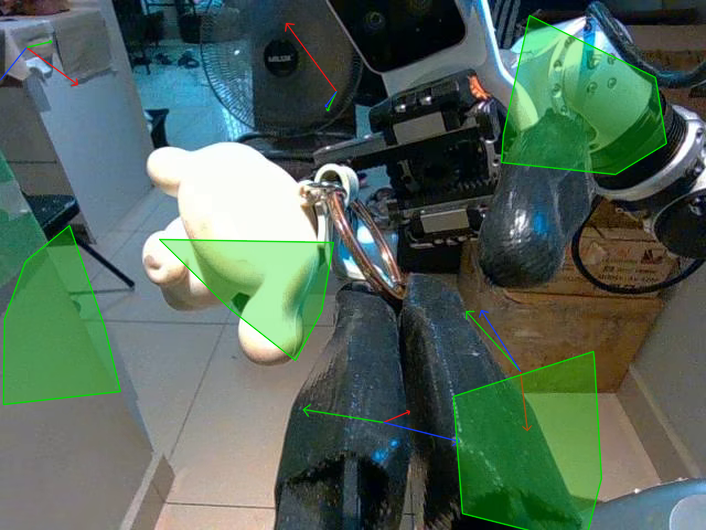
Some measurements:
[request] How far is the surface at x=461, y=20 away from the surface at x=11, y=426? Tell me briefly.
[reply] Around 70.2 cm.
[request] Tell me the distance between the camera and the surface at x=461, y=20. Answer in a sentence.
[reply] It's about 14.7 cm away.
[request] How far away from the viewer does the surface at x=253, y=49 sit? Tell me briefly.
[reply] 104.8 cm.
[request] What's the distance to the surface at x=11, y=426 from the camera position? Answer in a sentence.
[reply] I'd say 56.9 cm.
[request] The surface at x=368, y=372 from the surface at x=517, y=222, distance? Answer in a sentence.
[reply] That's roughly 4.7 cm.
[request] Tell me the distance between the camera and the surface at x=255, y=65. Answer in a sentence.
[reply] Its depth is about 107.0 cm.
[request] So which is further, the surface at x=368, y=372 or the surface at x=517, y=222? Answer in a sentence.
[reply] The farther one is the surface at x=517, y=222.
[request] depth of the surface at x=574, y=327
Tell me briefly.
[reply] About 94.8 cm.
